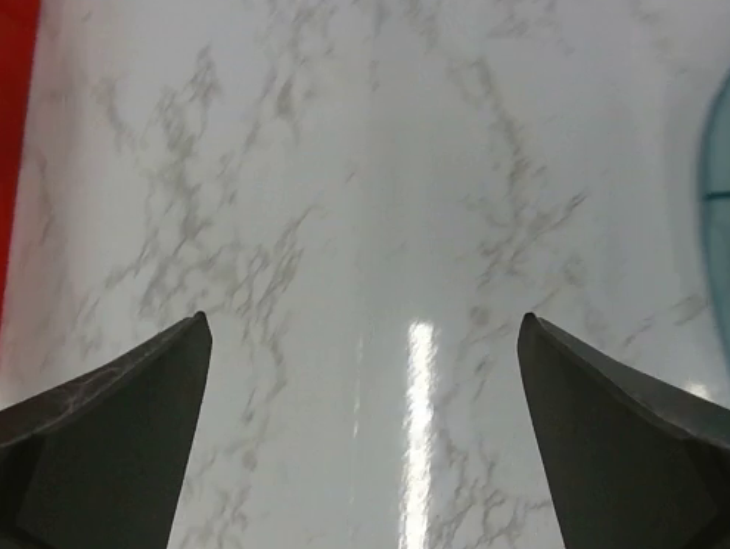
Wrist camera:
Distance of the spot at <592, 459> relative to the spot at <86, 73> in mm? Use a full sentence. As the crow flies, the spot at <86, 73> to the spot at <592, 459> is 547 mm.
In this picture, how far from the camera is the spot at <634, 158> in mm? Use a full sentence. The range from the camera to the spot at <634, 158> is 322 mm.
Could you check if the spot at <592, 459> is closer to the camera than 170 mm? Yes
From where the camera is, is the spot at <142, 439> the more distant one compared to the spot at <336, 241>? No
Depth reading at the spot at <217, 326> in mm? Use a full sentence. The spot at <217, 326> has a depth from the camera of 432 mm.
